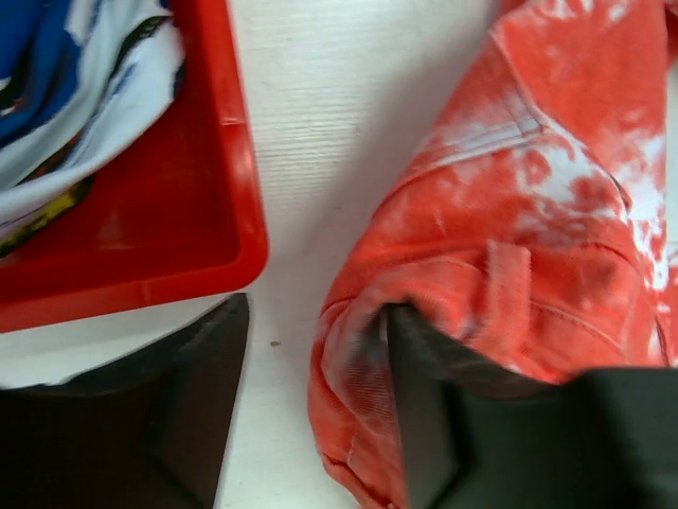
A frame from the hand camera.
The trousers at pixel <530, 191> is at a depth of 18.9 centimeters.
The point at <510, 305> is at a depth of 14.2 centimeters.
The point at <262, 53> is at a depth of 25.4 centimeters.
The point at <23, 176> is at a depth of 18.2 centimeters.
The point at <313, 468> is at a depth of 30.7 centimeters.
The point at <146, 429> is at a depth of 7.2 centimeters.
